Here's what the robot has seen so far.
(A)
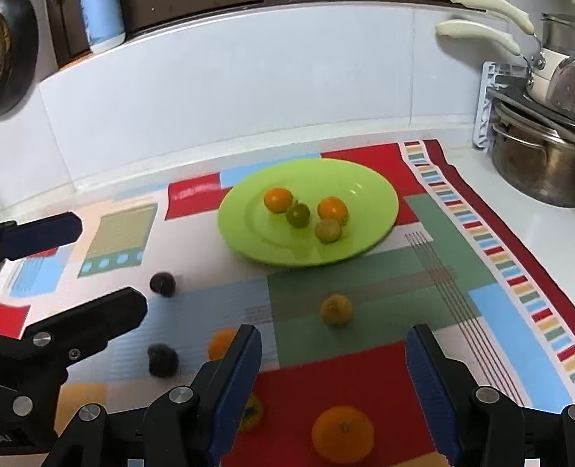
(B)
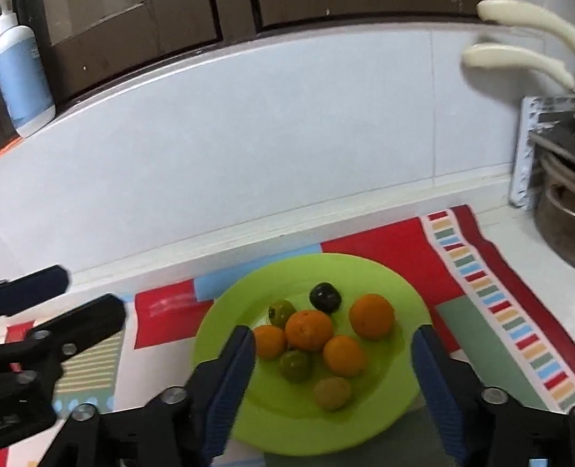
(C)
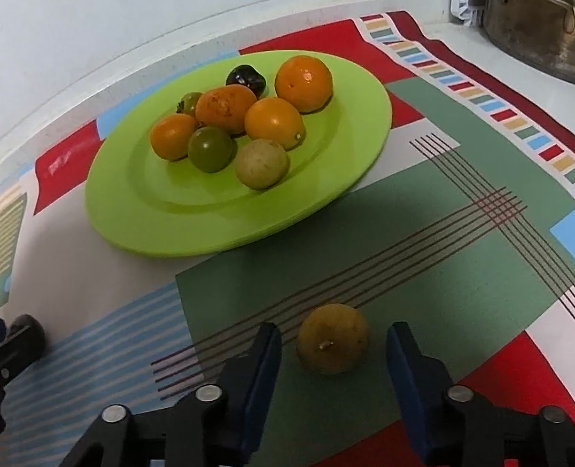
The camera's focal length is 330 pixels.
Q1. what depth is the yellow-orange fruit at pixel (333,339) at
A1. 108 mm

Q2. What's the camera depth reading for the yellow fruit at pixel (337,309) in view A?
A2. 266 mm

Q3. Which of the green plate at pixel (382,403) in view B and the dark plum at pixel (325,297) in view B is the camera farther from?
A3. the dark plum

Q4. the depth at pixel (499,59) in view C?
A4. 259 mm

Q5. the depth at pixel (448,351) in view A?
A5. 237 mm

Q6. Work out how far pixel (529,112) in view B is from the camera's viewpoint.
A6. 295 mm

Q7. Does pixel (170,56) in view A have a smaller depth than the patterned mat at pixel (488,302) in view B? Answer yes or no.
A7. no

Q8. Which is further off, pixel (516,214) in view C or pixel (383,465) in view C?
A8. pixel (516,214) in view C

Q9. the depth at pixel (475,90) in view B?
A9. 317 mm

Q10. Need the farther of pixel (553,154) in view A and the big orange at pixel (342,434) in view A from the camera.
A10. pixel (553,154) in view A

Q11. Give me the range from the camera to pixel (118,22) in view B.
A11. 286 mm

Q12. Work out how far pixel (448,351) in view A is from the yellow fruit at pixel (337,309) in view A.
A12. 102 mm

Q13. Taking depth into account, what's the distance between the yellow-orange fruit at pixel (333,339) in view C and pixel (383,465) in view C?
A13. 54 mm

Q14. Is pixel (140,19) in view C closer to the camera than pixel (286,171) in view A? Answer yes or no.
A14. yes

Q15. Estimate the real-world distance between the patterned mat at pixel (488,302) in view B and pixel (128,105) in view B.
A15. 412 mm

